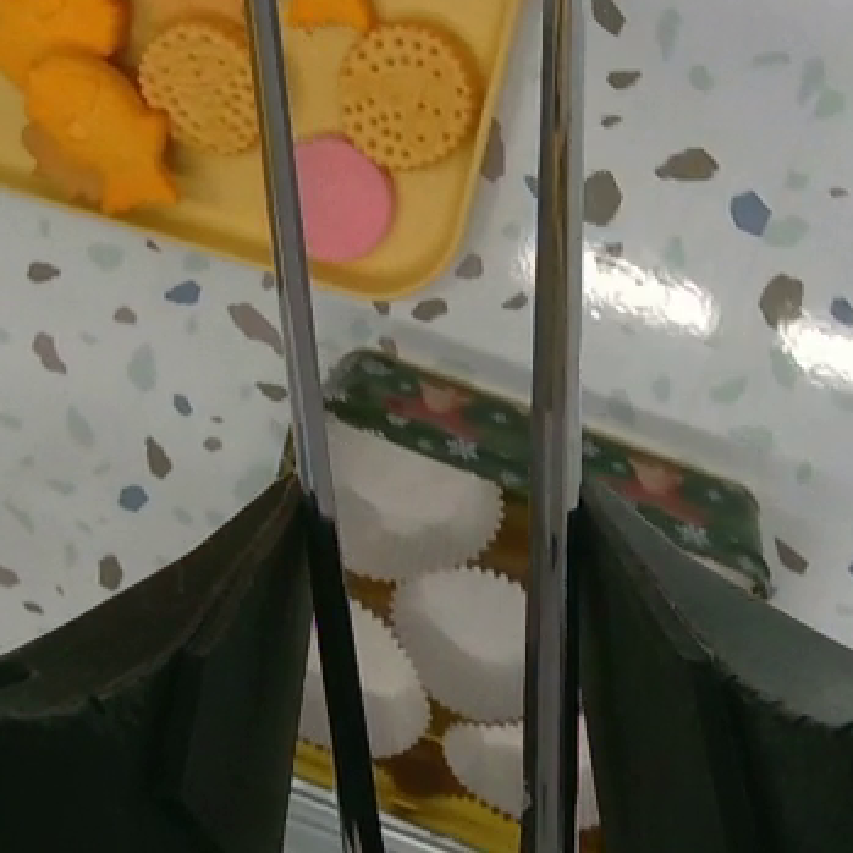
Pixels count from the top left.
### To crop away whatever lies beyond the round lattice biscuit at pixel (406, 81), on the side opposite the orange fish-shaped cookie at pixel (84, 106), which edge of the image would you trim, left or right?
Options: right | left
right

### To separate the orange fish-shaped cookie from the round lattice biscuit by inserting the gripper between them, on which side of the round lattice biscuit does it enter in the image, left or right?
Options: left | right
left

